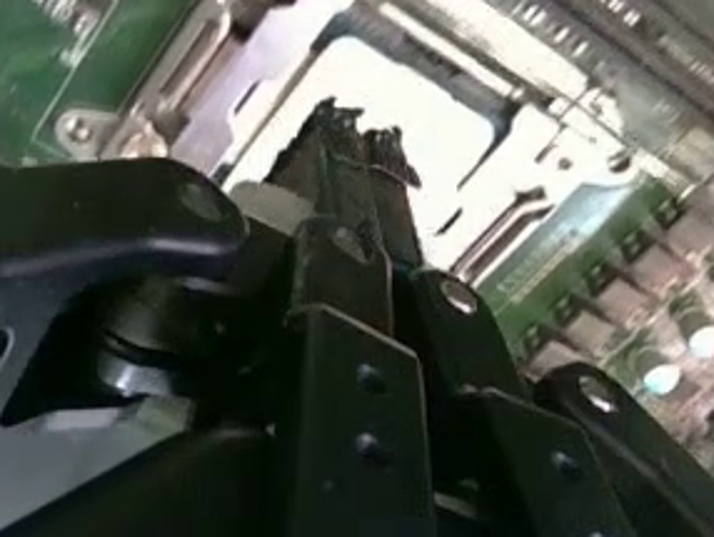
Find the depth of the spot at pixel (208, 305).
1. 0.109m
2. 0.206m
1
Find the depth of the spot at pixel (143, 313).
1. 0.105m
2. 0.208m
1
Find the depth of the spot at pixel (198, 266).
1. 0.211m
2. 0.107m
2
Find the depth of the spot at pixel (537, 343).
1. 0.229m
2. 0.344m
1
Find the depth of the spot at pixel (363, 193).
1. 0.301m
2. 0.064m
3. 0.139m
3
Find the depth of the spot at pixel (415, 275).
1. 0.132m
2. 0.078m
1
